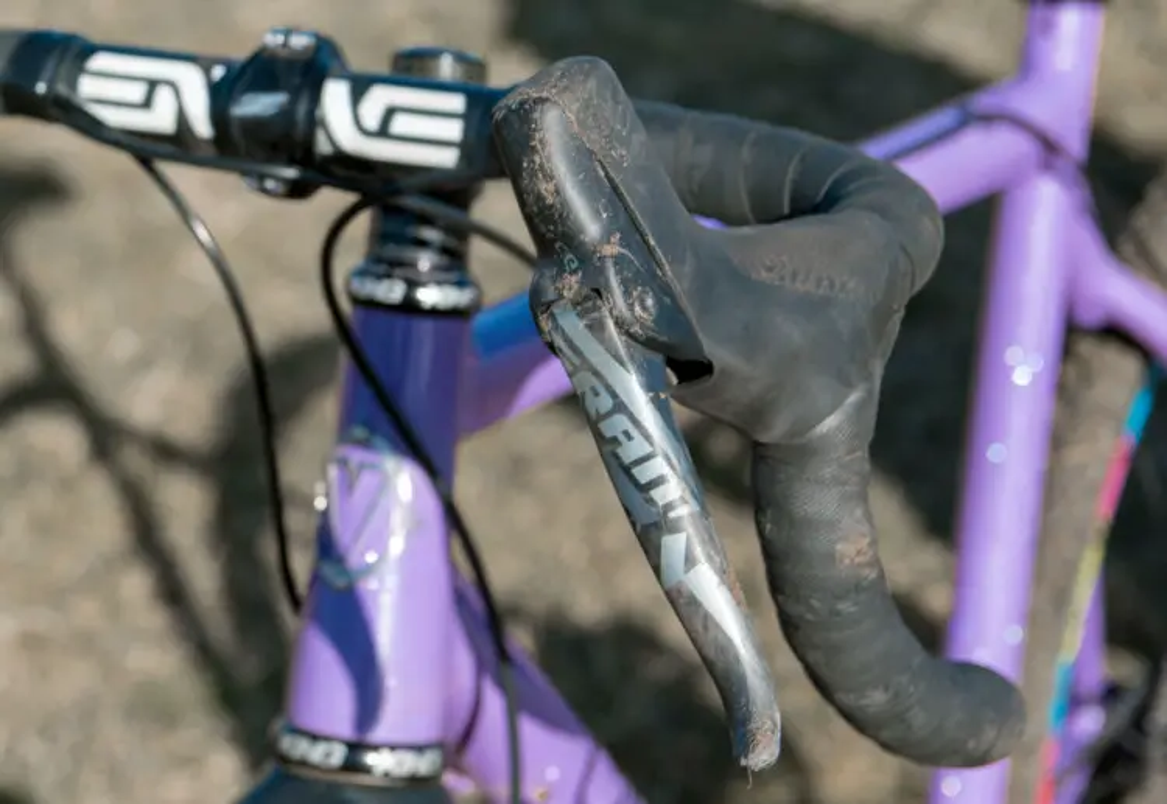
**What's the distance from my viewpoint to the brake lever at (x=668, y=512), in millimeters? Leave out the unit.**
550

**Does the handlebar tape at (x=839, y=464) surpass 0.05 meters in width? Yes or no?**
no

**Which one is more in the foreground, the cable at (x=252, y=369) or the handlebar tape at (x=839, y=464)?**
handlebar tape

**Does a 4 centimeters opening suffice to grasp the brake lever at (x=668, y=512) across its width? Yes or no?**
yes

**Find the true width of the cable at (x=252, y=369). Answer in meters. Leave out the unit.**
0.004

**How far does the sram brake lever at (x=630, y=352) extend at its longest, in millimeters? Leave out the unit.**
171

